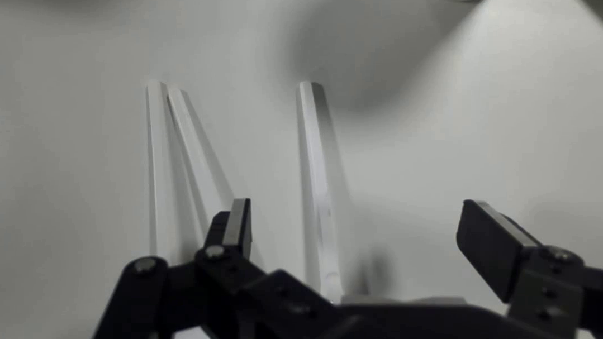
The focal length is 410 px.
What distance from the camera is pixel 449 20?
0.706ft

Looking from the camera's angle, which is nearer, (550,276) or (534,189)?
(550,276)

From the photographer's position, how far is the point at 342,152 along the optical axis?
0.212 metres

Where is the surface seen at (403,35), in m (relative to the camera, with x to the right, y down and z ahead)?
(0.052, -0.069, 0.214)

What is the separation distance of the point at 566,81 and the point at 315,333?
0.684 feet

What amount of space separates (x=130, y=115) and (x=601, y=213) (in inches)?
9.82

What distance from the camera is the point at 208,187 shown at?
206mm

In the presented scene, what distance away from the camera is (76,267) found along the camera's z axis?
20.3cm

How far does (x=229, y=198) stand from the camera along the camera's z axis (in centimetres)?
20.8

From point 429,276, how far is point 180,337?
0.128 metres

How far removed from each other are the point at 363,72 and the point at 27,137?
0.572 ft

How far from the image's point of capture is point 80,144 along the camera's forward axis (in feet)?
0.668

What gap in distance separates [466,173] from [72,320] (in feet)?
0.702

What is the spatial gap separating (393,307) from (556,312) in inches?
1.39

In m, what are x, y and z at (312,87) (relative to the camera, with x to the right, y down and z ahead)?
(0.006, -0.042, 0.211)

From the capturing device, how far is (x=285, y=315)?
8.7 centimetres

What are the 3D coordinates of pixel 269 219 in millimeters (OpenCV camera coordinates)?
(-16, 25, 209)

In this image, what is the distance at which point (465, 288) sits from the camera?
21.6 cm

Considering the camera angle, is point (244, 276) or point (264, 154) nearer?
point (244, 276)

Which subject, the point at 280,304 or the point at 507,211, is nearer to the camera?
the point at 280,304

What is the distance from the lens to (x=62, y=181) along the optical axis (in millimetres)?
203
